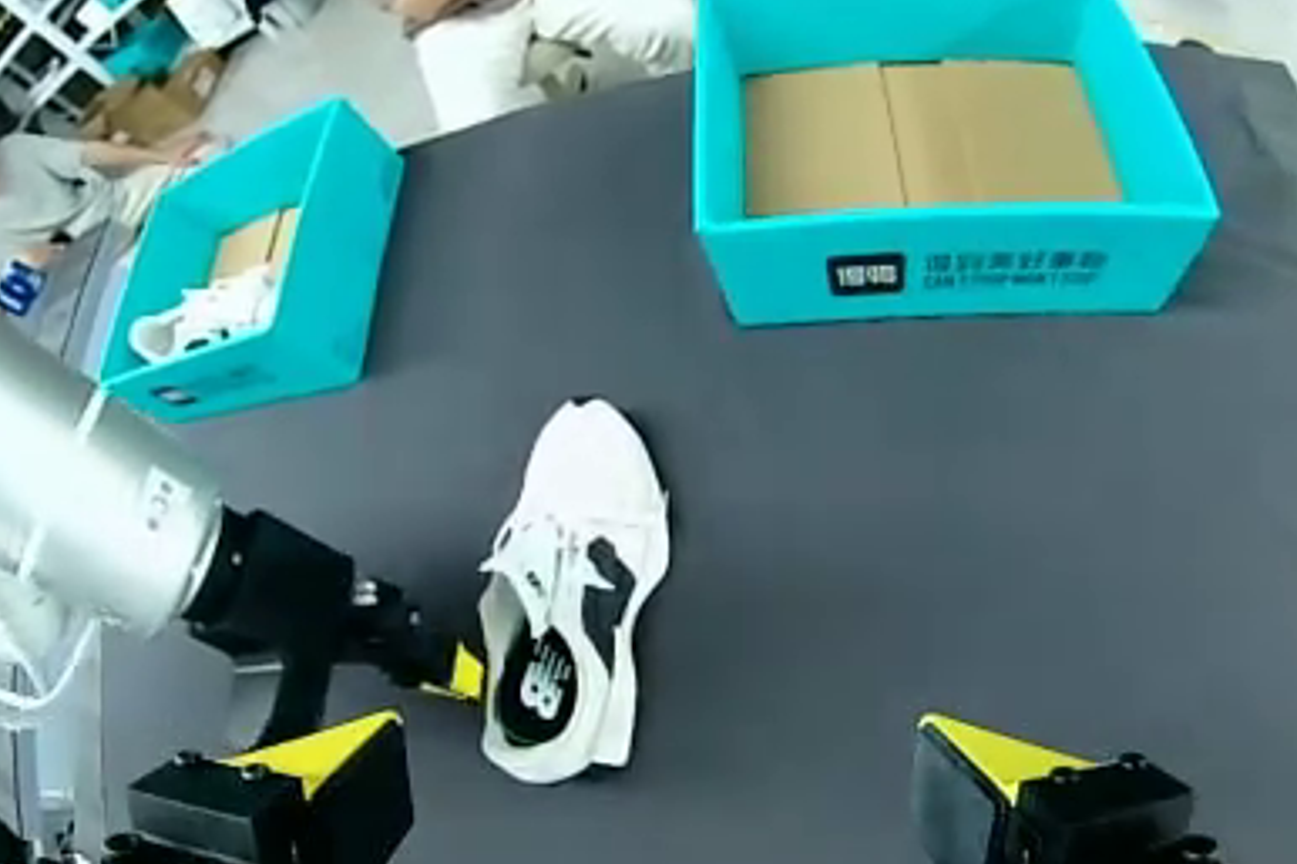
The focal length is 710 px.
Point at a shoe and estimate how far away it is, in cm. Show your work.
Position in the image: (579, 559)
Edges: (574, 401), (574, 774)
Size in the image = 774 − 401 = 373 px
Actual size ≈ 27.6 cm
Distance from the camera = focal length × actual size ÷ size in the image = 710 × 27.6 ÷ 373 = 52.5 cm
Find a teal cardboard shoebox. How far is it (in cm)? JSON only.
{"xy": [929, 132], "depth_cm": 57.0}
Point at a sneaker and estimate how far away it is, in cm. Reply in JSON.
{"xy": [233, 307], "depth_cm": 66.4}
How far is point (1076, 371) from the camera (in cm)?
48.4
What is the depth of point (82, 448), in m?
0.219
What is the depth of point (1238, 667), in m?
0.388
